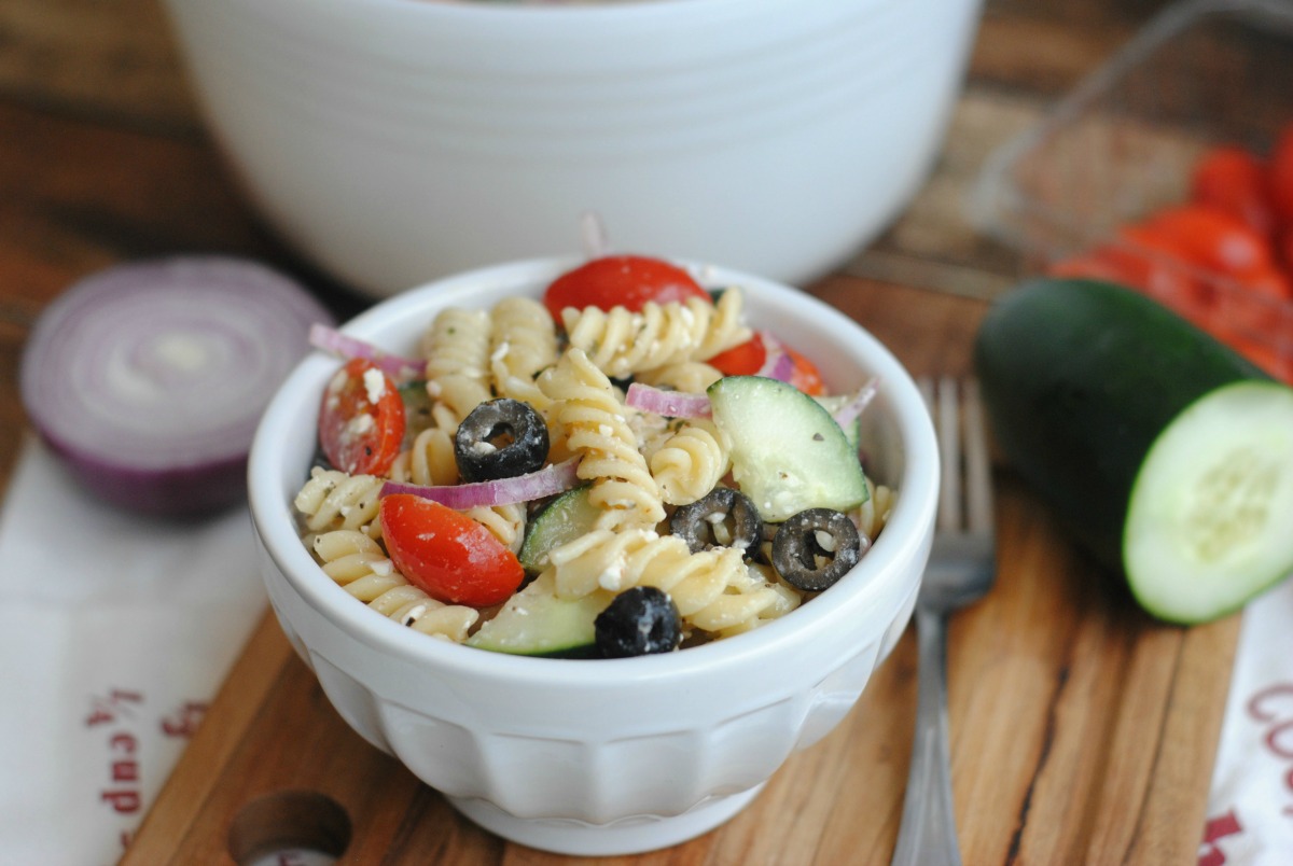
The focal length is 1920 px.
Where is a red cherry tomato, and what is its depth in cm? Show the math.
Pixel: (621, 284)
Edges: (543, 293), (698, 283)
Apparent size = √((698 - 543)² + (293 - 283)²) = 155 px
True size ≈ 2.9 cm
Depth = focal length · true size / apparent size = 1920 · 2.9 / 155 = 35.9 cm
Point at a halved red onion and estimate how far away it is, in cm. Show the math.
Pixel: (164, 375)
Edges: (53, 450), (299, 284)
Apparent size = √((299 - 53)² + (450 - 284)²) = 297 px
True size ≈ 6.8 cm
Depth = focal length · true size / apparent size = 1920 · 6.8 / 297 = 44.0 cm
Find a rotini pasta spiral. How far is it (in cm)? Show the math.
Pixel: (668, 570)
Edges: (552, 552), (782, 601)
Apparent size = √((782 - 552)² + (601 - 552)²) = 235 px
True size ≈ 3.8 cm
Depth = focal length · true size / apparent size = 1920 · 3.8 / 235 = 31.0 cm
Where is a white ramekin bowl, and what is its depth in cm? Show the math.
Pixel: (601, 710)
Edges: (302, 653), (917, 586)
Apparent size = √((917 - 302)² + (653 - 586)²) = 619 px
True size ≈ 10.1 cm
Depth = focal length · true size / apparent size = 1920 · 10.1 / 619 = 31.3 cm
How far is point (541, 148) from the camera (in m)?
0.421
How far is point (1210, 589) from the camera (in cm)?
38.8
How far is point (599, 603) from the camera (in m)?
0.308
